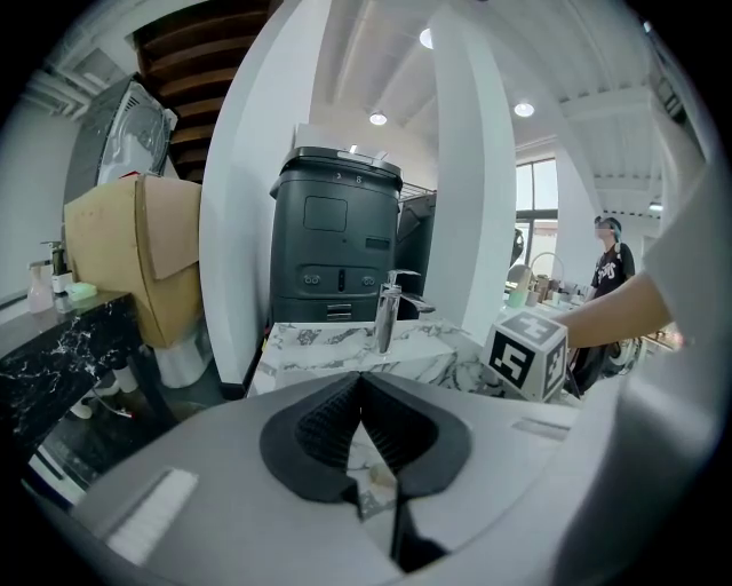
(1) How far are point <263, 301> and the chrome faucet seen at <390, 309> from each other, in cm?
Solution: 88.8
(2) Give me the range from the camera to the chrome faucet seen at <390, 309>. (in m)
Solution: 0.328
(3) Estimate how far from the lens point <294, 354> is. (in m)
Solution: 0.316
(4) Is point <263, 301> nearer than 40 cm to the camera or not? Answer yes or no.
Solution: no
